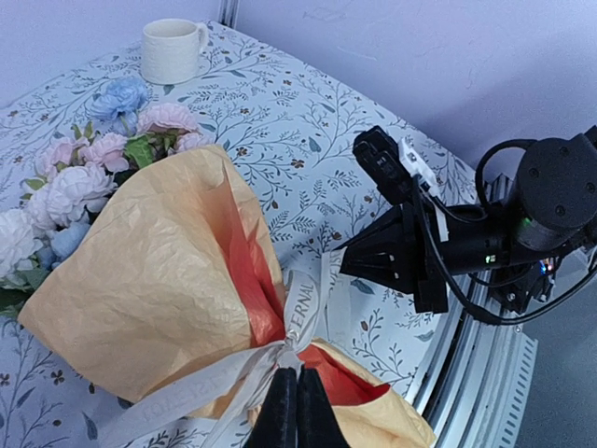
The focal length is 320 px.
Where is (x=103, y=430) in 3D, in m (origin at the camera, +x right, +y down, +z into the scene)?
(-0.161, 0.176, 0.191)

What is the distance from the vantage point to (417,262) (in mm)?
234

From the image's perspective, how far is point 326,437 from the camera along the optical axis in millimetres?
57

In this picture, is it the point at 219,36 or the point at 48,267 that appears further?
the point at 219,36

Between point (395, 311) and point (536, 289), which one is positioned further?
point (536, 289)

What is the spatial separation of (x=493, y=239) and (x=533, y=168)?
7.7 centimetres

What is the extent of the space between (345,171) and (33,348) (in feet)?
1.400

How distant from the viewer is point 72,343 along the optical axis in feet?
0.562

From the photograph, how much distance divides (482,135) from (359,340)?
18.95 inches

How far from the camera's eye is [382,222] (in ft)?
0.851

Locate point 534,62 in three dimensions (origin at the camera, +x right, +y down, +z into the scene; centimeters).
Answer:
(41.3, -27.3, 39.5)

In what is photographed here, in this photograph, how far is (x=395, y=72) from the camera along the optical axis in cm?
56.9

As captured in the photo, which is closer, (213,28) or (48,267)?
(48,267)

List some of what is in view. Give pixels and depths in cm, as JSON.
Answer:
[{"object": "flowers", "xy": [79, 182], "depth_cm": 22.4}]

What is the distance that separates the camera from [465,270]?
223 millimetres

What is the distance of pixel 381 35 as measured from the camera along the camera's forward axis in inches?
21.10

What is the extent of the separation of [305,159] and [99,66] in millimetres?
421

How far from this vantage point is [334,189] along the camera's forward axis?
0.406 m
